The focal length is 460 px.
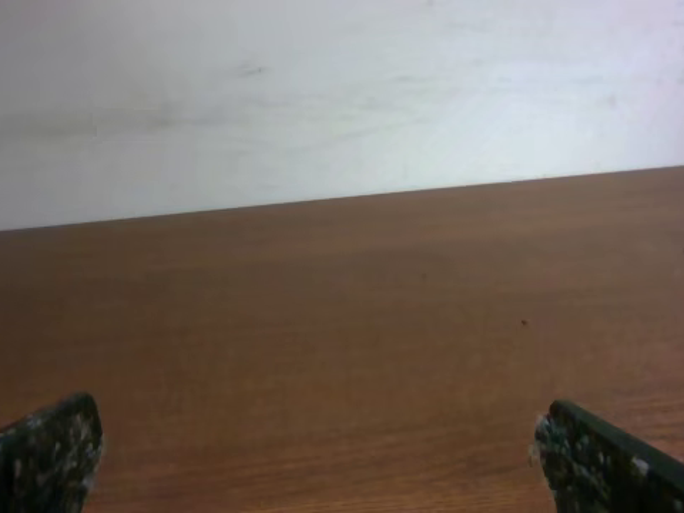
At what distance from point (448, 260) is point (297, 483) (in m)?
0.277

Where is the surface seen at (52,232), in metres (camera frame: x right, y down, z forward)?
(-0.379, -0.031, 0.590)

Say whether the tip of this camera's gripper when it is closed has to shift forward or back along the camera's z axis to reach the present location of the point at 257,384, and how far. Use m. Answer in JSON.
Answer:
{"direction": "forward", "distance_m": 0.244}

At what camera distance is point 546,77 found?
0.577 m

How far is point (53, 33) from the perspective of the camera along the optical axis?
505mm

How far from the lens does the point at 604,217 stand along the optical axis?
0.533 metres

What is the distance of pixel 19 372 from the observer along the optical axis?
0.363 m

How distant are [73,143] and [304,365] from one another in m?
0.435

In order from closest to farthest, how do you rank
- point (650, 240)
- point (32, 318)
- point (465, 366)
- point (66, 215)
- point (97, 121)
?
point (465, 366), point (32, 318), point (650, 240), point (97, 121), point (66, 215)

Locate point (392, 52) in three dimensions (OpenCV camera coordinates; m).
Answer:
(0.060, -0.242, 0.548)

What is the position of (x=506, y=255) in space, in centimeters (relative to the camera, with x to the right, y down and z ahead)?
(16.6, -0.1, 47.3)

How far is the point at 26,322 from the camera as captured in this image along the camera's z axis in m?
0.423

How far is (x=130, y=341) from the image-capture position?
1.277ft

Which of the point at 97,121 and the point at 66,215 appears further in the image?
the point at 66,215

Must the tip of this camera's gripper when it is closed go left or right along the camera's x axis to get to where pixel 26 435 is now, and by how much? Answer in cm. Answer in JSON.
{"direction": "left", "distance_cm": 4.6}

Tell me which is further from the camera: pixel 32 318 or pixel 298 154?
pixel 298 154

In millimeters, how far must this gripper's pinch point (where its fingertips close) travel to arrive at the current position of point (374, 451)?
209

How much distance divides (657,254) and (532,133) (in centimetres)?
22.9

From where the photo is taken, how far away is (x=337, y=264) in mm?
479

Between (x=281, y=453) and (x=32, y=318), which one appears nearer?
(x=281, y=453)

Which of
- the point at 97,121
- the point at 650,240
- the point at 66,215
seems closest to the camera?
the point at 650,240

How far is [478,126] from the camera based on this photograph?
1.967 feet

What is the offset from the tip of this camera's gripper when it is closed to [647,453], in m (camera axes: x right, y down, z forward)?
(0.051, -0.003, -0.023)

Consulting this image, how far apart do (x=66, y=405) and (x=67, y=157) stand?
594mm

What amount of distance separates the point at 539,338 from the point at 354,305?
0.504ft

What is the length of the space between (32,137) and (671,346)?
0.696m

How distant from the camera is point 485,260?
47.0 centimetres
